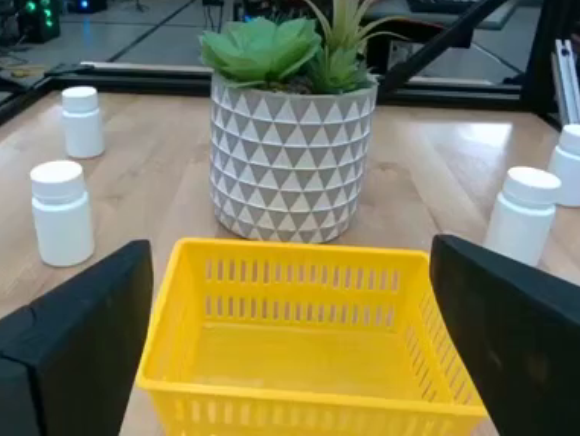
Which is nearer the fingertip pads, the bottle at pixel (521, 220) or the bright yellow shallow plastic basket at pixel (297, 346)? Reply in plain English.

The closer one is the bright yellow shallow plastic basket.

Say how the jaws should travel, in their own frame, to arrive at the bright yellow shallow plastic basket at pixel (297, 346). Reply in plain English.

The fingertips will meet the bright yellow shallow plastic basket at pixel (297, 346) after a gripper-frame move of 0.022 m right, 0.146 m down and 0.146 m forward.

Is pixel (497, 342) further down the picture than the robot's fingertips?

Yes.

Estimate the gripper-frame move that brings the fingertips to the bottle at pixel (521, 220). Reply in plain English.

The TCP reaches the bottle at pixel (521, 220) after a tool-frame translation of 0.192 m right, 0.101 m down and 0.226 m forward.

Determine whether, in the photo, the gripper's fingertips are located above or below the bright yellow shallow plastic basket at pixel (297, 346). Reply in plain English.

The gripper's fingertips appear above the bright yellow shallow plastic basket at pixel (297, 346) in the photo.

